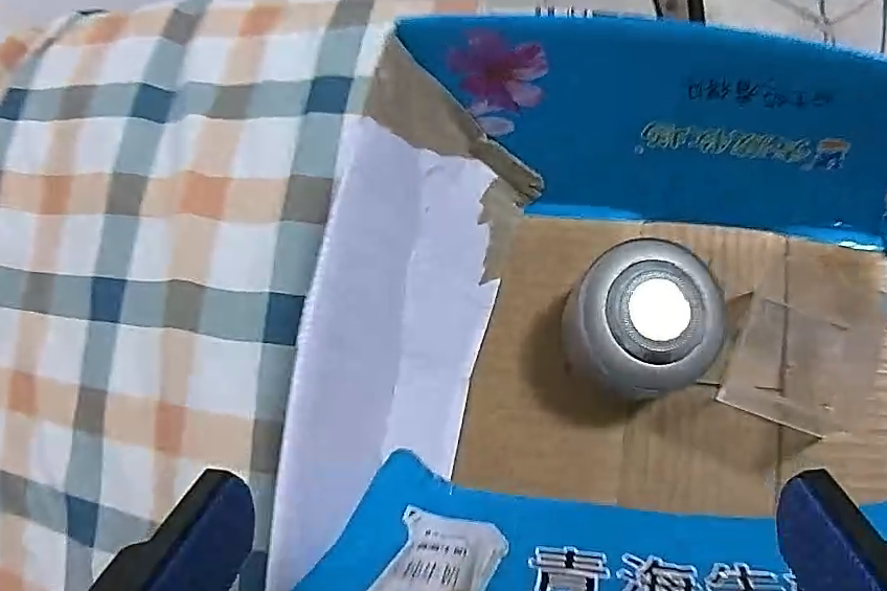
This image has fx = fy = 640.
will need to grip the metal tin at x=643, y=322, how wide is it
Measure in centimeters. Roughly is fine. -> around 7 cm
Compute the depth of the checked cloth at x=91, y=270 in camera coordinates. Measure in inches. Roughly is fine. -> around 14 in
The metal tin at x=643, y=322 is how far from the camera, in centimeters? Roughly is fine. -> around 27 cm
